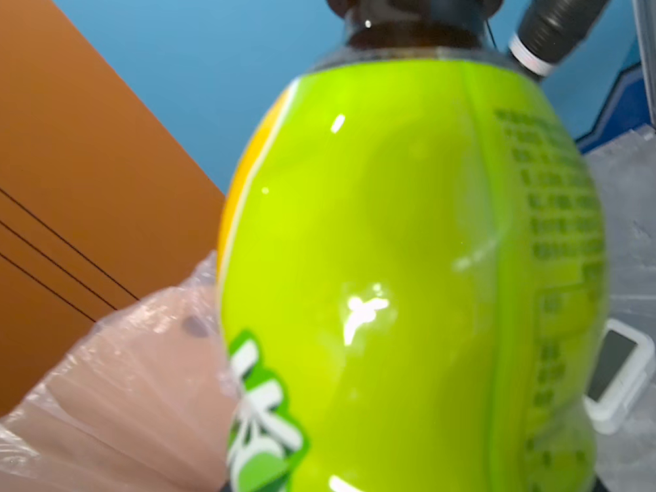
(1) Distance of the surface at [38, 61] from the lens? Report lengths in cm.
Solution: 52 centimeters
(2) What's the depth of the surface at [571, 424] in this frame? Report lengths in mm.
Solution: 61 millimeters
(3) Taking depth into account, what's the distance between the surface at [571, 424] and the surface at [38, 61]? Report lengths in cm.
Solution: 60 centimeters
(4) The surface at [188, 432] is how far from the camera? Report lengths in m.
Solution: 0.38 meters
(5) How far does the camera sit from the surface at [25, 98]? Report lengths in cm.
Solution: 54 centimeters
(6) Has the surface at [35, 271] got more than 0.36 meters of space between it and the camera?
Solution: yes
